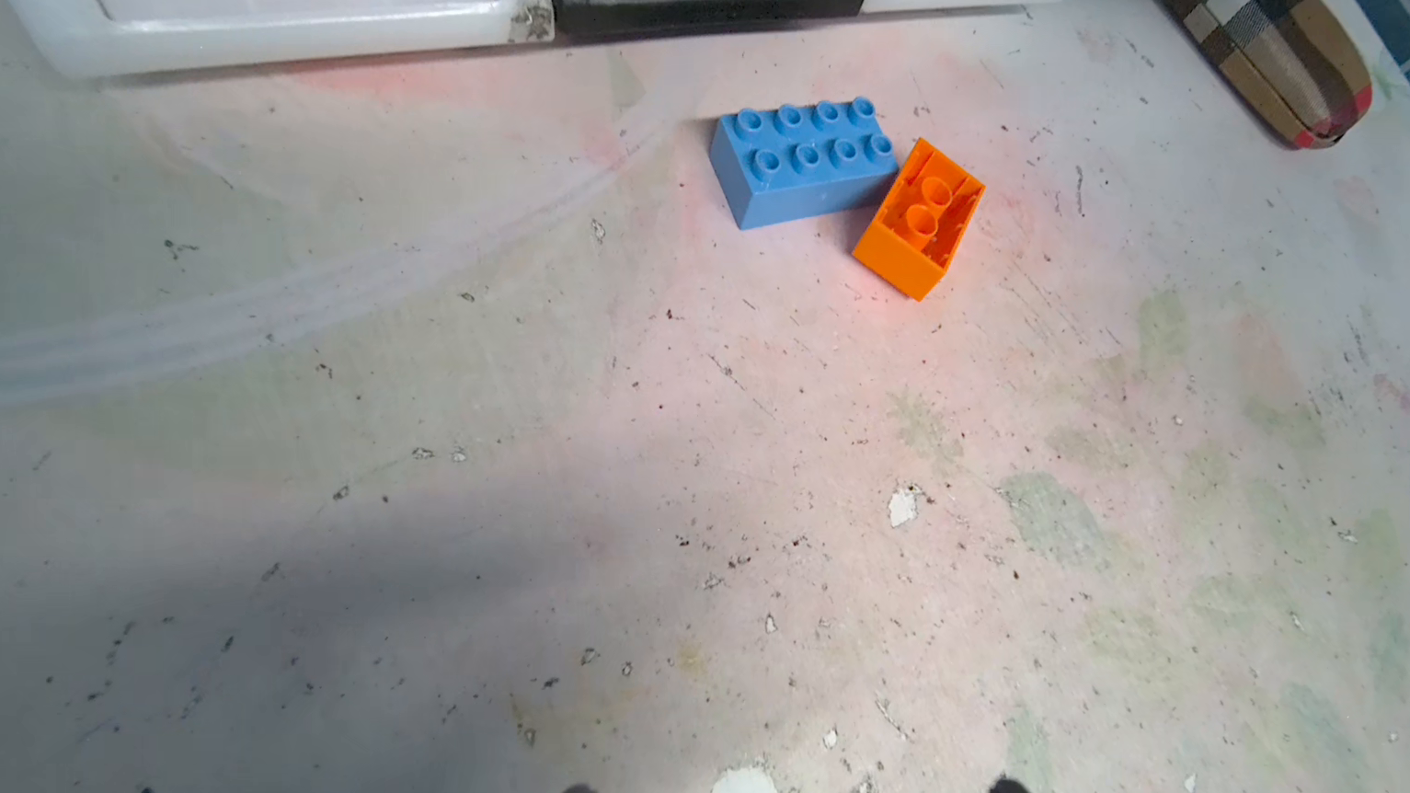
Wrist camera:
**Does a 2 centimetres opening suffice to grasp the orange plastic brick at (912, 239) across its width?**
no

